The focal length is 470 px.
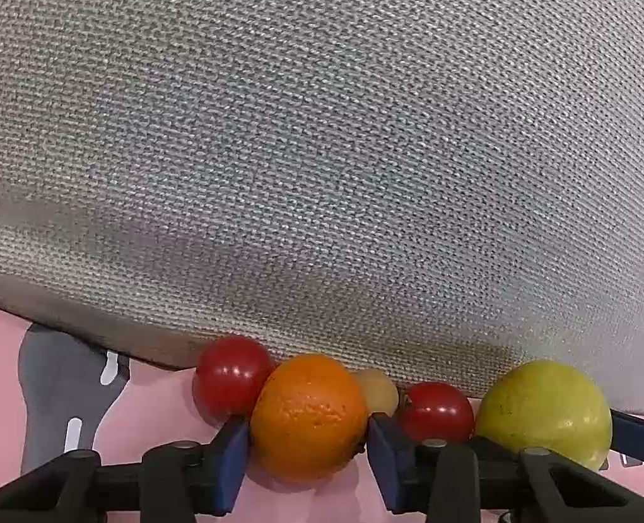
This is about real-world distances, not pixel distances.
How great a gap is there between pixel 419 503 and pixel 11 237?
152 millimetres

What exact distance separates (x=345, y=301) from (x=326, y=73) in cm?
8.3

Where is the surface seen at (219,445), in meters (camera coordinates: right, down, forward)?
(-0.025, 0.045, 0.109)

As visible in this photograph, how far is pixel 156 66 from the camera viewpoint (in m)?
0.120

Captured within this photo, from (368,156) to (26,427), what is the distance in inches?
5.43

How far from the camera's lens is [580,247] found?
0.176 metres

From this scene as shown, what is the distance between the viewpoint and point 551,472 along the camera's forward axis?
82 millimetres

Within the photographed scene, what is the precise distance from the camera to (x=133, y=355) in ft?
0.559

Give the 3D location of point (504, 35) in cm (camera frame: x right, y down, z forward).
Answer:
(5.6, -7.2, 12.9)

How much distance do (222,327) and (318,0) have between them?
11.8 cm

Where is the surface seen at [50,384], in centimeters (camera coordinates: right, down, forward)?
(-9.2, 3.9, 13.7)

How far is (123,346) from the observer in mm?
168

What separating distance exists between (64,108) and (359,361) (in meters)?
0.146

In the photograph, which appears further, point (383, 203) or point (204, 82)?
point (383, 203)

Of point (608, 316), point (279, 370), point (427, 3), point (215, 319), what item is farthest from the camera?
point (608, 316)

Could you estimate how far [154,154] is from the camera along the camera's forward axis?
13.4 cm

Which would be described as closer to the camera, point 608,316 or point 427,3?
point 427,3

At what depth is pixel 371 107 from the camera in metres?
0.136

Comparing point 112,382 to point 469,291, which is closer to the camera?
point 112,382

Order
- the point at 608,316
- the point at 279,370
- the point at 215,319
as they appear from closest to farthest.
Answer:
the point at 279,370 → the point at 215,319 → the point at 608,316

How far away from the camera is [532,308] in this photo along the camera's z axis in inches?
7.49

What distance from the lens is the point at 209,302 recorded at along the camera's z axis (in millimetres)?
168

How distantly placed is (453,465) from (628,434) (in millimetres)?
149
